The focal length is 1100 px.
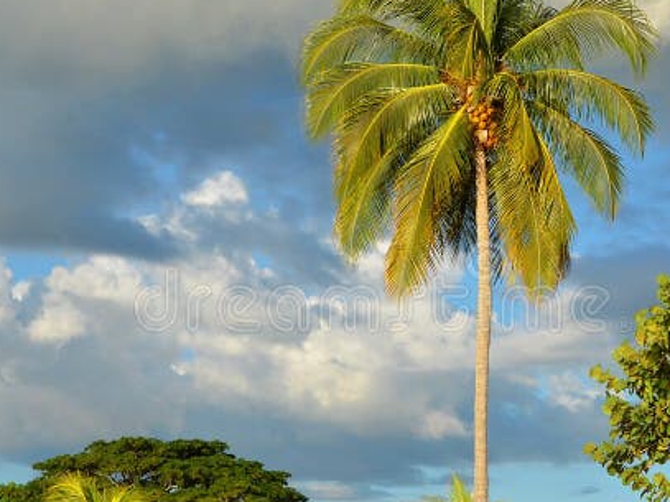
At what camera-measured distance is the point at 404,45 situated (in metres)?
23.8

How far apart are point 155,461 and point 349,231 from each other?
90.5 feet

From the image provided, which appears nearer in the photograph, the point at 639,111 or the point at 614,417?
the point at 614,417

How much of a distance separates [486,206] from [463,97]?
2.40m

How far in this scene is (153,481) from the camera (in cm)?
4874

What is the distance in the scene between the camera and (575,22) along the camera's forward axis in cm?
2269

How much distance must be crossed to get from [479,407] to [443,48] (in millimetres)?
7729

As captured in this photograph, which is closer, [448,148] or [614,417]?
[614,417]

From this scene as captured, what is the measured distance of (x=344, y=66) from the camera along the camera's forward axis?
23803 mm

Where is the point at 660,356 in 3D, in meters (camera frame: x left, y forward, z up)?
(-4.69, 15.54, -1.51)

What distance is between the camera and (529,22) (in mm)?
23421

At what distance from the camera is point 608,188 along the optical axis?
2333 centimetres

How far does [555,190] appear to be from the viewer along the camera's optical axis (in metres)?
22.8

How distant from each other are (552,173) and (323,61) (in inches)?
218

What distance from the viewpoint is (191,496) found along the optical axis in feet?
152

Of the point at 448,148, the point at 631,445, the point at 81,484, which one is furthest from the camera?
the point at 81,484

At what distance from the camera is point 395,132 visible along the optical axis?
23.7m

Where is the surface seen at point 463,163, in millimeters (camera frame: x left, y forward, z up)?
(-2830, 24062, 1921)

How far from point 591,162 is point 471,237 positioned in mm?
3471

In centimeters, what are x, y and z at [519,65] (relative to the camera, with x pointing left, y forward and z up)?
(-392, 2326, 395)

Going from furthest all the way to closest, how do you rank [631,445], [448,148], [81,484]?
[81,484] > [448,148] > [631,445]

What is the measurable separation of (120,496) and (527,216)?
1345 centimetres

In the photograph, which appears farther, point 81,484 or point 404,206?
point 81,484
